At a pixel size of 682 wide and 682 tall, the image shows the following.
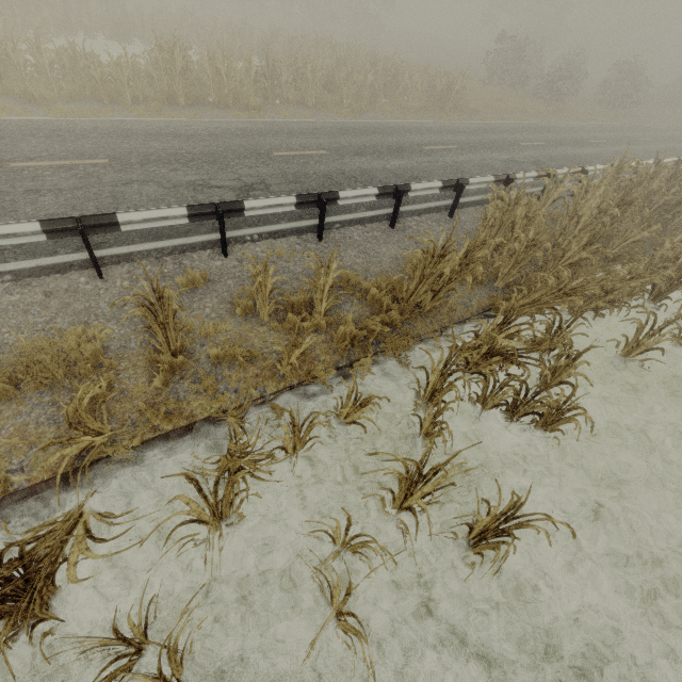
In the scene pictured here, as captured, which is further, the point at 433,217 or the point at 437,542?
the point at 433,217

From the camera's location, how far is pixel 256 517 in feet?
13.7

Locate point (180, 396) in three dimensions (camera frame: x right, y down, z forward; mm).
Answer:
(-2030, 708, 4316)

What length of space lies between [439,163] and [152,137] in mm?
8724

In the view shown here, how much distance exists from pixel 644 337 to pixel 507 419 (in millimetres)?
3368

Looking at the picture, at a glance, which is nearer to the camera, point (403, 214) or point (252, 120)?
point (403, 214)

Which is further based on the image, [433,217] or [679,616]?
[433,217]

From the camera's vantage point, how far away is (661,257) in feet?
27.3

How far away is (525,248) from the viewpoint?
641cm

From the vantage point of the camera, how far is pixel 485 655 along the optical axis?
11.7 ft

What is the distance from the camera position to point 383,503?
381cm

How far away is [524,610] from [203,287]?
6233 mm

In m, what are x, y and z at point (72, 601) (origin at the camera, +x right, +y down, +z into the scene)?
(-2.59, 2.51, 3.29)

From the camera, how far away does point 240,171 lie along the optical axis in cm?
861

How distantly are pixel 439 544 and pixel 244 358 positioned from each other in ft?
11.4

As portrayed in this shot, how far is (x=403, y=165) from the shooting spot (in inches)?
424

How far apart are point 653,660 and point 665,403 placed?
4627 mm

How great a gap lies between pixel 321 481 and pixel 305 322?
89.6 inches

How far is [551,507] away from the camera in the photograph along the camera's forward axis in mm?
4801

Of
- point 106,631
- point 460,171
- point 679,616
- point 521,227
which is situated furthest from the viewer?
point 460,171

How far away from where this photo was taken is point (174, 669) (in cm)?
251

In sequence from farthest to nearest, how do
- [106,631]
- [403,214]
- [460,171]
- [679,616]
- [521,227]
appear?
[460,171]
[403,214]
[521,227]
[679,616]
[106,631]

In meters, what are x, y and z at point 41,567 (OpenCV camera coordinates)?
(-2.36, 1.78, 2.68)
